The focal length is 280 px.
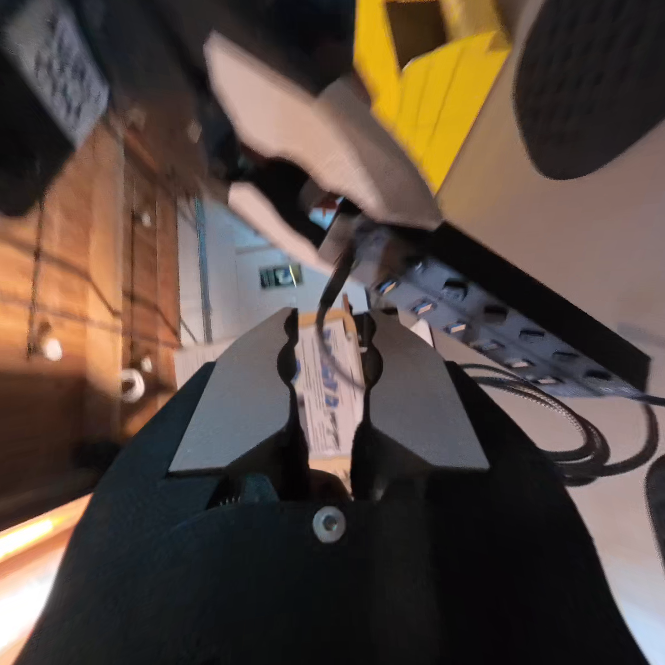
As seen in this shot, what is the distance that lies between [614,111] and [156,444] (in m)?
0.28

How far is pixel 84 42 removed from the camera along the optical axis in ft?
0.35

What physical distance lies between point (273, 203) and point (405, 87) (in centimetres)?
23.1

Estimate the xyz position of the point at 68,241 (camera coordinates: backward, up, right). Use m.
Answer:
(-2.960, 0.961, -2.805)

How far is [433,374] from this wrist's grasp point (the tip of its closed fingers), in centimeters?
6.9

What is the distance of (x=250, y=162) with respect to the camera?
13.9 centimetres

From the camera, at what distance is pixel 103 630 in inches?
1.52

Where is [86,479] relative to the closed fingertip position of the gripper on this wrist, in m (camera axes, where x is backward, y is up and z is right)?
(-2.141, -1.216, -2.014)

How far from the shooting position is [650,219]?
171mm

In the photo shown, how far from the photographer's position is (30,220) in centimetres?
259.3

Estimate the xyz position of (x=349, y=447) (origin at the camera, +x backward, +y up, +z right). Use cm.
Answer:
(-56.0, -23.1, 3.5)

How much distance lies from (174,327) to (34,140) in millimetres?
4857

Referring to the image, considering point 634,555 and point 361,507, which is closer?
point 361,507

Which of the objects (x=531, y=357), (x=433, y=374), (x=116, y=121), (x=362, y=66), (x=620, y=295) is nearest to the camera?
(x=433, y=374)

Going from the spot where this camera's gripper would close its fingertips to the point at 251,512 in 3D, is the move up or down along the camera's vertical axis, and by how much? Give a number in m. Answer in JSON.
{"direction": "down", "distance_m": 0.043}

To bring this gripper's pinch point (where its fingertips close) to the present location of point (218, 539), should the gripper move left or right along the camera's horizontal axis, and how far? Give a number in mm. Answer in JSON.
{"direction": "left", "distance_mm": 19}

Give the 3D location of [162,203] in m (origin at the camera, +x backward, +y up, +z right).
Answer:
(-4.856, 2.252, -2.957)

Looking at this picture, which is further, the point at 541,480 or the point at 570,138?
the point at 570,138

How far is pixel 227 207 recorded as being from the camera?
0.16 m

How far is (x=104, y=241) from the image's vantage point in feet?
10.68

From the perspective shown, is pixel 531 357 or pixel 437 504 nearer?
pixel 437 504

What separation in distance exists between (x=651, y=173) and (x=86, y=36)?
291mm

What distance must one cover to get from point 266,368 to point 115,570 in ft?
0.18

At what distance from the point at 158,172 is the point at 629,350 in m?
6.32

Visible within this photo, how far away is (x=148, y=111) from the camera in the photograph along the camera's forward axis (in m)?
0.12

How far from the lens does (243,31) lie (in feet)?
0.25

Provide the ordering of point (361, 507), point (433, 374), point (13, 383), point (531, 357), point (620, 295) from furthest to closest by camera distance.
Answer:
point (13, 383) > point (620, 295) > point (531, 357) > point (433, 374) > point (361, 507)
